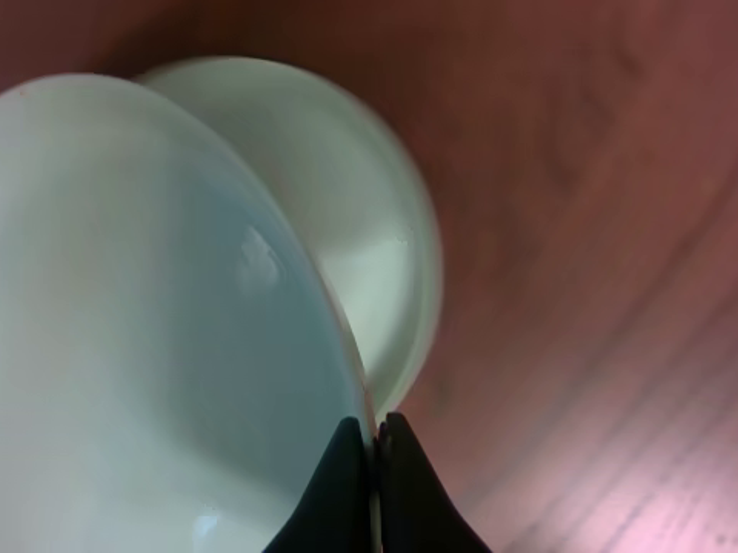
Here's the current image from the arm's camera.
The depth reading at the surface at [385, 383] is 21.8 centimetres.
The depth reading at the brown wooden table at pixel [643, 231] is 20.3 centimetres.
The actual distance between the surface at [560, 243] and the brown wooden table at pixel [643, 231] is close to 3.3 centimetres.
